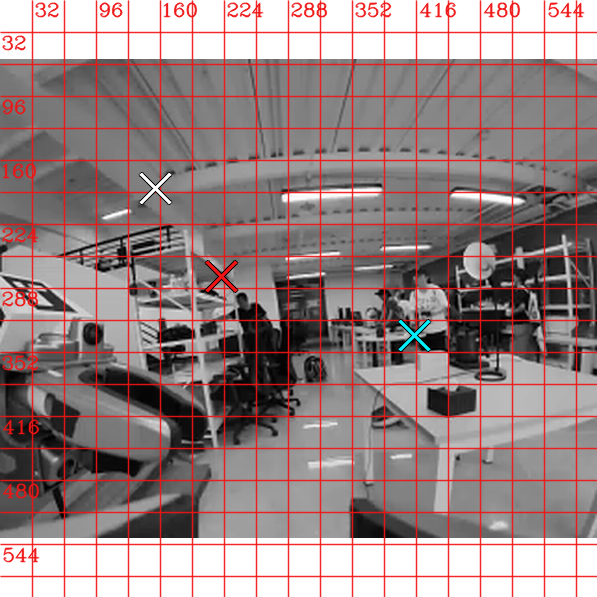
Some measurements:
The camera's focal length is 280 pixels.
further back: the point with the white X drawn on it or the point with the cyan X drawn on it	the point with the cyan X drawn on it
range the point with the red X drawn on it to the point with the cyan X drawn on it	2.70 m
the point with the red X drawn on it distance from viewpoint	3.89 m
